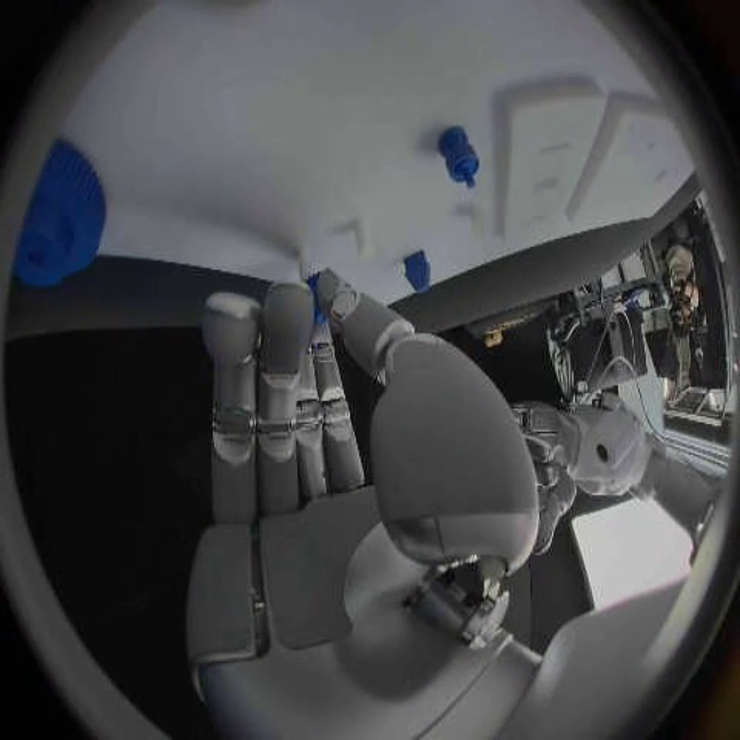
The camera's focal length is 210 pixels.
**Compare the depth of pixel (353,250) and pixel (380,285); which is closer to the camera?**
pixel (353,250)

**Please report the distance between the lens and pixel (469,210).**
110 mm

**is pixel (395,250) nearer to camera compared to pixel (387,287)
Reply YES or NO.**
YES

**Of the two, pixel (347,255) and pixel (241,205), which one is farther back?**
pixel (347,255)

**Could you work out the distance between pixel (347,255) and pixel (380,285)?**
69 mm

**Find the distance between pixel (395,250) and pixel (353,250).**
33 mm

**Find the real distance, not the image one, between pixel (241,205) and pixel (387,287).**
158 mm

